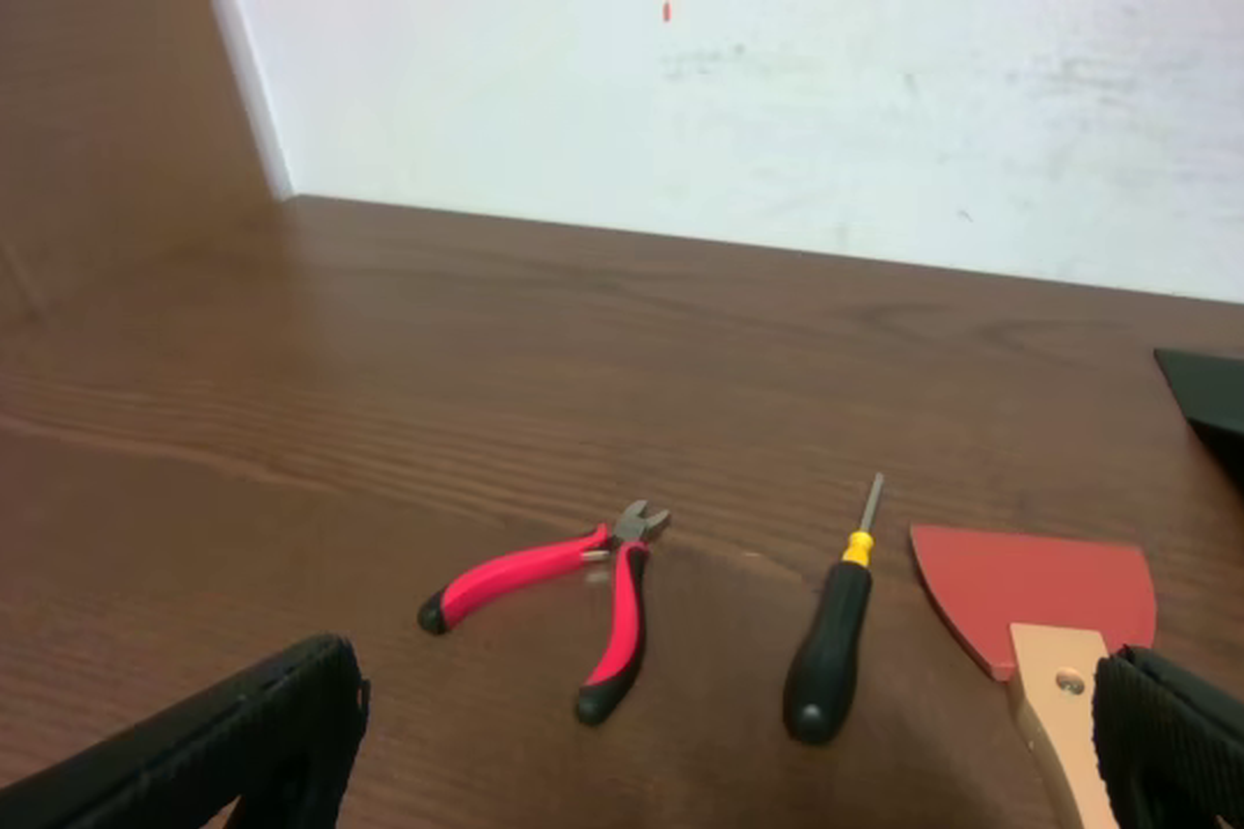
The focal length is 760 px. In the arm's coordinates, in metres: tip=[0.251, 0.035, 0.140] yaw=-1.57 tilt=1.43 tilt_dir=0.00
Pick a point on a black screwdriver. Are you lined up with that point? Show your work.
Black screwdriver: at (823, 672)
Spot straight below the gripper: below the picture
Error right in the picture ≈ 0.037 m
Error up in the picture ≈ 0.107 m
Picture right, in the arm's axes = (cos(yaw), sin(yaw)) = (cos(-1.57), sin(-1.57)) = (0.001, -1.000)
Picture up, in the arm's axes = (-sin(yaw), cos(yaw)) = (1.000, 0.001)
Move = error right × picture right + error up × picture up = 0.037 × (0.001, -1.000) + 0.107 × (1.000, 0.001) = (0.107, -0.037) m
New position = tip + move = (0.251, 0.035) + (0.107, -0.037) = (0.358, -0.002) m
Distance to move = √(0.107² + (-0.037)²) = 0.113 m
Lined up (within 0.02 m)? 0.113 ≥ 0.02, so no
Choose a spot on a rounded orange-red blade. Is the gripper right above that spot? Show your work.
Rounded orange-red blade: at (1001, 577)
Spot straight below the gripper: below the picture
Error right in the picture ≈ 0.114 m
Error up in the picture ≈ 0.157 m
Picture right, in the arm's axes = (cos(yaw), sin(yaw)) = (cos(-1.57), sin(-1.57)) = (0.001, -1.000)
Picture up, in the arm's axes = (-sin(yaw), cos(yaw)) = (1.000, 0.001)
Move = error right × picture right + error up × picture up = 0.114 × (0.001, -1.000) + 0.157 × (1.000, 0.001) = (0.157, -0.114) m
New position = tip + move = (0.251, 0.035) + (0.157, -0.114) = (0.408, -0.079) m
Distance to move = √(0.157² + (-0.114)²) = 0.194 m
Lined up (within 0.02 m)? 0.194 ≥ 0.02, so no
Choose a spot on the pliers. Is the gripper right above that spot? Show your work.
Pliers: at (529, 566)
Spot straight below the gripper: below the picture
Error right in the picture ≈ -0.079 m
Error up in the picture ≈ 0.160 m
Picture right, in the arm's axes = (cos(yaw), sin(yaw)) = (cos(-1.57), sin(-1.57)) = (0.001, -1.000)
Picture up, in the arm's axes = (-sin(yaw), cos(yaw)) = (1.000, 0.001)
Move = error right × picture right + error up × picture up = -0.079 × (0.001, -1.000) + 0.160 × (1.000, 0.001) = (0.160, 0.079) m
New position = tip + move = (0.251, 0.035) + (0.160, 0.079) = (0.411, 0.114) m
Distance to move = √(0.160² + 0.079²) = 0.178 m
Lined up (within 0.02 m)? 0.178 ≥ 0.02, so no
